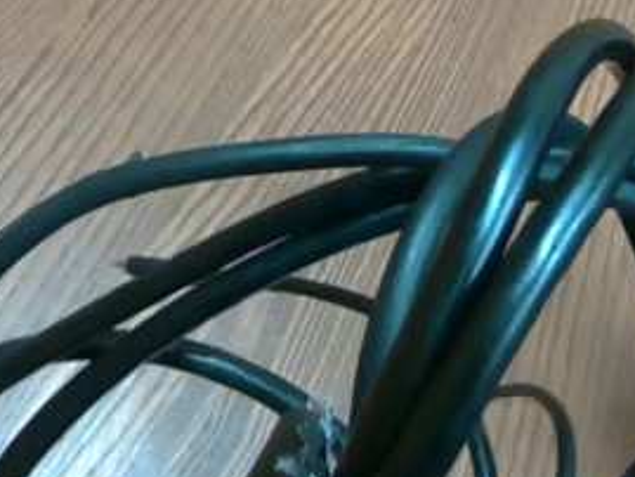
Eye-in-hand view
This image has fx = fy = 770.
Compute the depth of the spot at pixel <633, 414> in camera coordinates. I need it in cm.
42.3
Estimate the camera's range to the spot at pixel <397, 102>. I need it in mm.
491
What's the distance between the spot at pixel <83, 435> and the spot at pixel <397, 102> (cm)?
26.9
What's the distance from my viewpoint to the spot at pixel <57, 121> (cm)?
43.7
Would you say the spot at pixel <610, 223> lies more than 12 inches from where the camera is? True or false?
true
